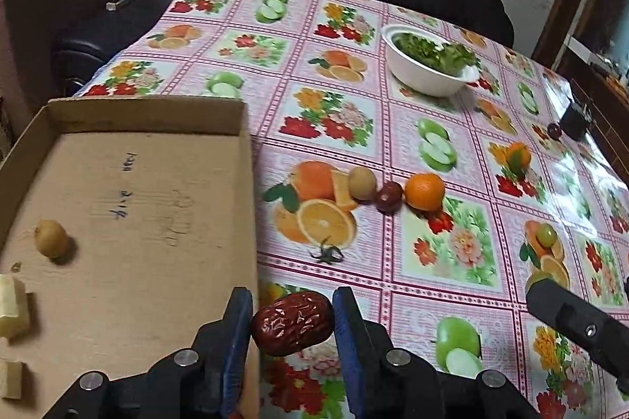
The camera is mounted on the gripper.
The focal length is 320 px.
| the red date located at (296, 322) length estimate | 29 mm |
